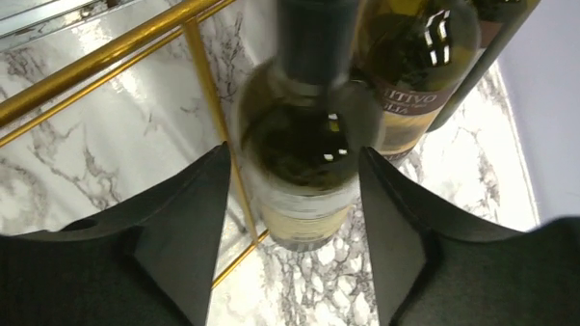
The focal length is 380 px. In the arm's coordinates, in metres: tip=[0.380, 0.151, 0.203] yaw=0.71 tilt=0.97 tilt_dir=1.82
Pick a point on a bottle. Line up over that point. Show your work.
Bottle: at (308, 140)
Going straight down, the gripper lands at: (272, 148)
Gap right in the picture ~ 0.010 m
Gap up in the picture ~ 0.004 m
Picture right, in the arm's axes = (cos(yaw), sin(yaw)) = (cos(0.71), sin(0.71)) = (0.758, 0.652)
Picture up, in the arm's axes = (-sin(yaw), cos(yaw)) = (-0.652, 0.758)
Move = gap right * picture right + gap up * picture up = 0.010 * (0.758, 0.652) + 0.004 * (-0.652, 0.758) = (0.005, 0.010) m
Goal = tip + move = (0.380, 0.151) + (0.005, 0.010) = (0.385, 0.161) m
Distance to move = sqrt(0.005**2 + 0.010**2) = 0.011 m
Lined up to begin with (within 0.02 m)? 0.011 < 0.02, so yes
